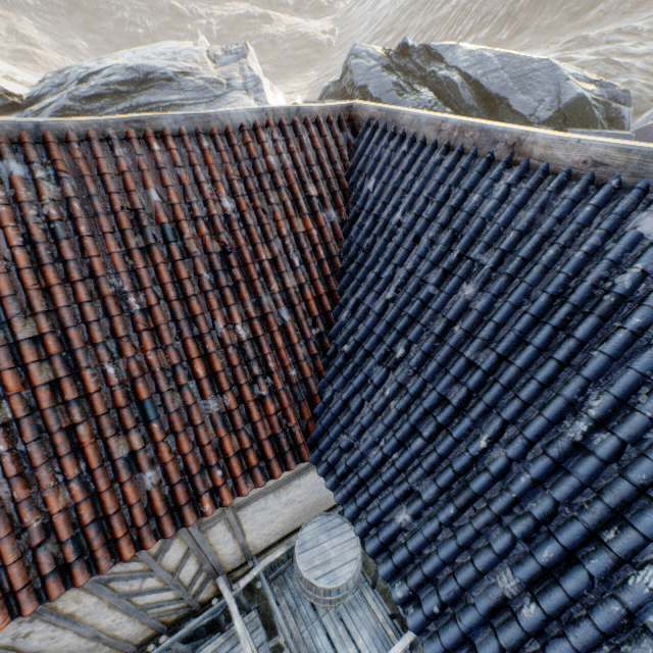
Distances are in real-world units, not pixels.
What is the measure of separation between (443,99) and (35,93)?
21.5m

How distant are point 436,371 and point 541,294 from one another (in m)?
1.08

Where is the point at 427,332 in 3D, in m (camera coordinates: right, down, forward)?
(1.01, 0.06, 3.28)

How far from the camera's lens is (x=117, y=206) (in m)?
3.46

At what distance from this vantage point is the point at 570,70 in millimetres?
15422

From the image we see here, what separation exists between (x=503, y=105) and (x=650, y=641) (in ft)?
62.4

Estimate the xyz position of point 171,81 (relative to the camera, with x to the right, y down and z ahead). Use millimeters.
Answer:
(-7686, -12201, 16234)

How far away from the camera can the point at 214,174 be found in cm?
393

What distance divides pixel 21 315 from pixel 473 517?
14.2 ft

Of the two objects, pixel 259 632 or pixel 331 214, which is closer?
pixel 331 214

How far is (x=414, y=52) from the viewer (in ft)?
56.6

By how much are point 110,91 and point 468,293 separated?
809 inches

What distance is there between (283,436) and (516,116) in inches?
703

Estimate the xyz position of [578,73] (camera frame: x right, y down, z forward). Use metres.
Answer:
(11.93, -11.98, 15.48)

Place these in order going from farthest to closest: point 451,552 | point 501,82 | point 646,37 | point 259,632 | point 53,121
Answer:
1. point 646,37
2. point 501,82
3. point 259,632
4. point 53,121
5. point 451,552

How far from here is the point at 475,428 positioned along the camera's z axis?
9.05 feet

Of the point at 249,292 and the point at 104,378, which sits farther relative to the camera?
the point at 249,292

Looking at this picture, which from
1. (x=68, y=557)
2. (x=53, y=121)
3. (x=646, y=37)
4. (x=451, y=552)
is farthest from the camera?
(x=646, y=37)

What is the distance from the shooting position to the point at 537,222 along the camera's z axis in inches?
112

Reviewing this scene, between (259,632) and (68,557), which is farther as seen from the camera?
(259,632)

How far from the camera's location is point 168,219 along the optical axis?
144 inches

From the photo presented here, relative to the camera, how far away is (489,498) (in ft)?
8.42

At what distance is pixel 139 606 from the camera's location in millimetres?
3969
